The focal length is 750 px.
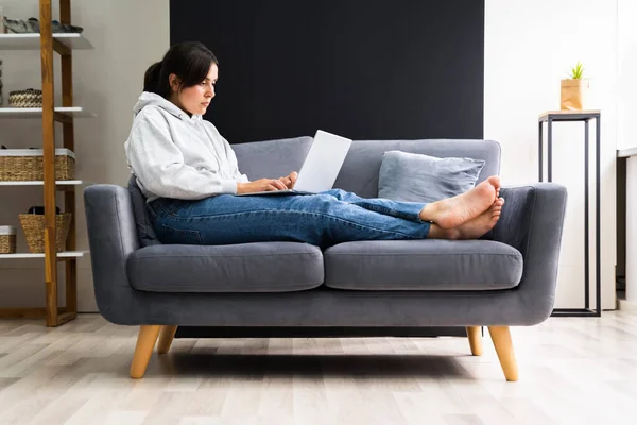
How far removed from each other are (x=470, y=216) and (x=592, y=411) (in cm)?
67

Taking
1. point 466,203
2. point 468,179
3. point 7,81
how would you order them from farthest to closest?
1. point 7,81
2. point 468,179
3. point 466,203

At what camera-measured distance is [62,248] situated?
156 inches

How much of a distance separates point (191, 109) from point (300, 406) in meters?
1.20

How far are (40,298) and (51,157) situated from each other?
3.06 feet

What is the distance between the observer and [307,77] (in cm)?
341

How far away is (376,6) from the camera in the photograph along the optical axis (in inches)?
134

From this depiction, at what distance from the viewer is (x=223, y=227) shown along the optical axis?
2404 millimetres

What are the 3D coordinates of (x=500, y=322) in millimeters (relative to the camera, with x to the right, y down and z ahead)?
(560, 338, 2312)

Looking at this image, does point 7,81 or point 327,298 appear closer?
point 327,298

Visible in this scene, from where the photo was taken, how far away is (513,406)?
200cm

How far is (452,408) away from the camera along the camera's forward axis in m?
1.97

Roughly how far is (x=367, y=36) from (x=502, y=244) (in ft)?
4.83

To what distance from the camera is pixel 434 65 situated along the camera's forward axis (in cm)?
339

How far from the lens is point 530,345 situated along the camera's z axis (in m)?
3.03

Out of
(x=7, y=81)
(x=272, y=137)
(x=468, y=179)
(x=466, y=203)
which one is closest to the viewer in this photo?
(x=466, y=203)

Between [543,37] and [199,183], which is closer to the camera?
[199,183]

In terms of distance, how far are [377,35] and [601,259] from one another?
190cm

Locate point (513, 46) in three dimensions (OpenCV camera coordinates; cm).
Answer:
(110, -94, 425)

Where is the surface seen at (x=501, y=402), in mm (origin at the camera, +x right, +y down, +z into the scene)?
(499, 517, 2051)

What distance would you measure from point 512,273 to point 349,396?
616 millimetres

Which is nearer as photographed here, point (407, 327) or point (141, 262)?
point (141, 262)

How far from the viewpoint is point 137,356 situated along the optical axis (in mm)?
2373
